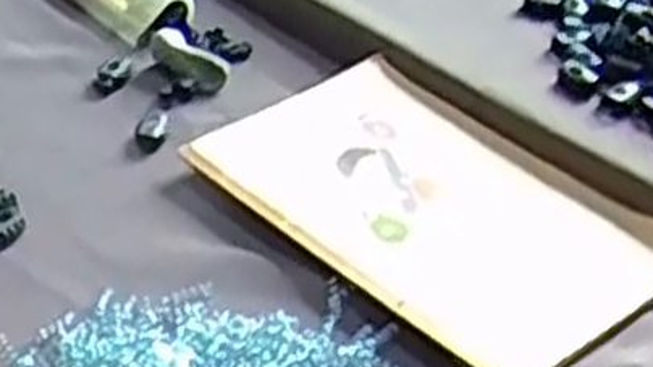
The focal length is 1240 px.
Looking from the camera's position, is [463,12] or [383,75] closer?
[383,75]

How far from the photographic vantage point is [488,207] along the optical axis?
60.2 cm

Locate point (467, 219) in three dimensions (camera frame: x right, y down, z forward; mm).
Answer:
(66, 16, 590)

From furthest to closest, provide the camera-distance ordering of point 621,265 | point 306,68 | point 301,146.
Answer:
1. point 306,68
2. point 301,146
3. point 621,265

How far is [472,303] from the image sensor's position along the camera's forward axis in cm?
54.3

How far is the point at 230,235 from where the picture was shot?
1.938 ft

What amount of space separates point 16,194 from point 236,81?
0.161 metres

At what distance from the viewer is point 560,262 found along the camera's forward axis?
0.581m

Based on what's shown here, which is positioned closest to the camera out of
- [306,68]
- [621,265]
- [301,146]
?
[621,265]

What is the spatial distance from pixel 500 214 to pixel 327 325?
11.4 cm

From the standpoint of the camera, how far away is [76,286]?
1.783 ft

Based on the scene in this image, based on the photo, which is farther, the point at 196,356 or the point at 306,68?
the point at 306,68

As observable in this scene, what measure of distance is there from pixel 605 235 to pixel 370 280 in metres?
0.122

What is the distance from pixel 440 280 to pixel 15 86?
26.8 centimetres

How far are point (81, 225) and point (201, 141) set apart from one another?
92mm

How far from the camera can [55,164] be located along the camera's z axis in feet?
2.019

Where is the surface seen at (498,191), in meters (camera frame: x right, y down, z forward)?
(0.083, 0.004, 0.612)

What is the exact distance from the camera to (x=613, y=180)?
620 mm

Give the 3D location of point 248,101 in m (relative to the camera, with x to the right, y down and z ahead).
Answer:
(-0.043, -0.045, 0.682)

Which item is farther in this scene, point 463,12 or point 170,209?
point 463,12

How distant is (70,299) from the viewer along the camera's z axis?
53.7 centimetres

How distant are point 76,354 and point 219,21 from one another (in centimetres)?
29.3

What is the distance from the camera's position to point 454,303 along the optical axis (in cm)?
54.2
